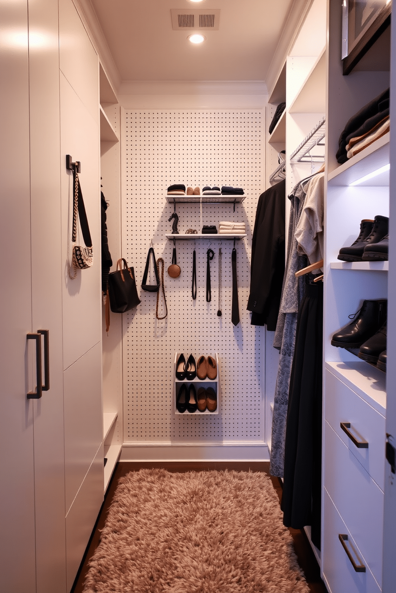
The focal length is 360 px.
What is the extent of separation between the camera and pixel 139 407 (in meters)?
2.92

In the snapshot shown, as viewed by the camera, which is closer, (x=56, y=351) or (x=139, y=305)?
(x=56, y=351)

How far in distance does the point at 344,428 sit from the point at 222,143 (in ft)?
7.63

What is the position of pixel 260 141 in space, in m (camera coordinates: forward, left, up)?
(2.83, -0.50, 1.23)

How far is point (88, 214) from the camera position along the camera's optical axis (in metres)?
1.90

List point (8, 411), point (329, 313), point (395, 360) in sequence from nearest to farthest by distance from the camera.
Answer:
point (395, 360), point (8, 411), point (329, 313)

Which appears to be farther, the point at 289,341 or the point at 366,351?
the point at 289,341

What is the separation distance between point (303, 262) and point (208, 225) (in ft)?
3.43

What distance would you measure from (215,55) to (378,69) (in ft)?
4.51

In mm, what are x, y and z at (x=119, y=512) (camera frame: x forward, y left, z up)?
(2176, 477, -1323)

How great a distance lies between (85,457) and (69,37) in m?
2.00

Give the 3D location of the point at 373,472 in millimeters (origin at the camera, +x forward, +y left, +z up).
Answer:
(1092, -538, -539)

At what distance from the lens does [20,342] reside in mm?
1106

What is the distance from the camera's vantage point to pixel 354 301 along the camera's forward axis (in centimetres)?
151

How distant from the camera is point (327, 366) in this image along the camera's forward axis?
4.96ft

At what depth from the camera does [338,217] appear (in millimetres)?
1494

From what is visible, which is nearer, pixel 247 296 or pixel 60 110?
pixel 60 110

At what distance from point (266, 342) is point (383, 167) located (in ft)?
5.95

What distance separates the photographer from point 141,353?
2.90 m

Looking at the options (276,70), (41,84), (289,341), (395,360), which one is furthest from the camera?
(276,70)

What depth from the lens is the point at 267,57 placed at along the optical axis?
2.48 meters

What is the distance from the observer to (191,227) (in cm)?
287

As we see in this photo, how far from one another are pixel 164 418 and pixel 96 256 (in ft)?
4.99
